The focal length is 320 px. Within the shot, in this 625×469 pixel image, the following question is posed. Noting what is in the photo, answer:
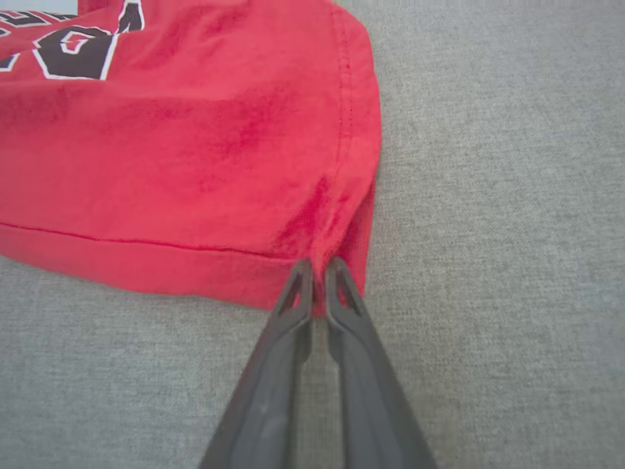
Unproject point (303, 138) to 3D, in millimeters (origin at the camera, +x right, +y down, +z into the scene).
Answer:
(-4, -42, 144)

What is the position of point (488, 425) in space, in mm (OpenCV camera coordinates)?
(49, 53, 81)

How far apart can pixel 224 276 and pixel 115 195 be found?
0.066 m

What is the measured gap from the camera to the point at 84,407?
10.6 cm

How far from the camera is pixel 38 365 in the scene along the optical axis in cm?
11.7

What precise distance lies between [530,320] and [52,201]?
0.637ft

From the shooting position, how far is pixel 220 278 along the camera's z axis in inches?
4.70

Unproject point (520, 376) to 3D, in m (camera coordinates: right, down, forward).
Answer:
(0.060, 0.041, 0.085)

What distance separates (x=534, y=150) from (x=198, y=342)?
0.470 ft

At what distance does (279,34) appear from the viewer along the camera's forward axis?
0.583ft

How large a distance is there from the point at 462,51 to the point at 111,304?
20.0 centimetres

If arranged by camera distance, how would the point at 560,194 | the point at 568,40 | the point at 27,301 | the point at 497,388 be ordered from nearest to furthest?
the point at 497,388 → the point at 560,194 → the point at 27,301 → the point at 568,40

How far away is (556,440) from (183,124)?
0.586 feet

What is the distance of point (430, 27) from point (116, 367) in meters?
0.226

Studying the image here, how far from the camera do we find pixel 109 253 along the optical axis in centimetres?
13.2

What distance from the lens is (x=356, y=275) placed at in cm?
10.9

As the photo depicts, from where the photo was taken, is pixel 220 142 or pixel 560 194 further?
pixel 220 142

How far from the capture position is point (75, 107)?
16.1 centimetres

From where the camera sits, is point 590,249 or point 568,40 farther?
point 568,40

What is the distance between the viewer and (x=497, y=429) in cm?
8.0

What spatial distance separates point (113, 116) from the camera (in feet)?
0.512

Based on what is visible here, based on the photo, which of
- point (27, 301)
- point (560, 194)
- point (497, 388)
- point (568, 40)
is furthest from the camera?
point (568, 40)

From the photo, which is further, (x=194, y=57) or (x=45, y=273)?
(x=194, y=57)
